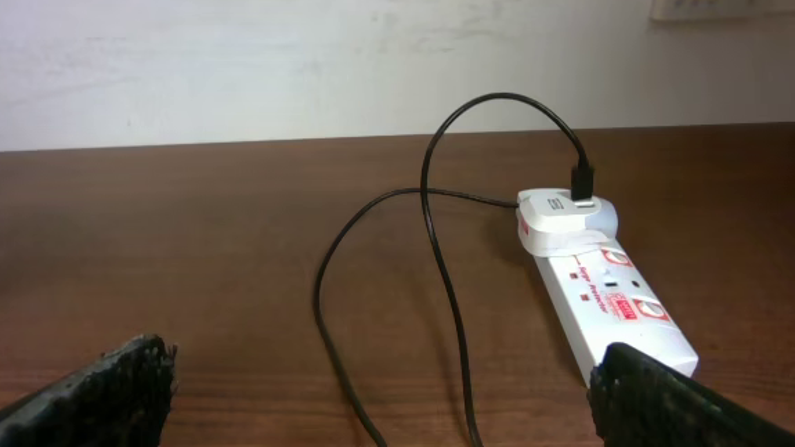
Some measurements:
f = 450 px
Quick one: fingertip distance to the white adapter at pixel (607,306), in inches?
9.9
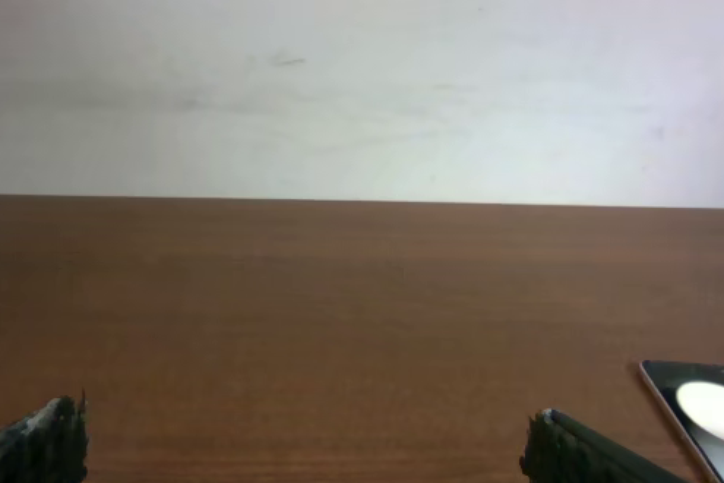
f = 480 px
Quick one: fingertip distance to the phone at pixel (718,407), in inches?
13.9
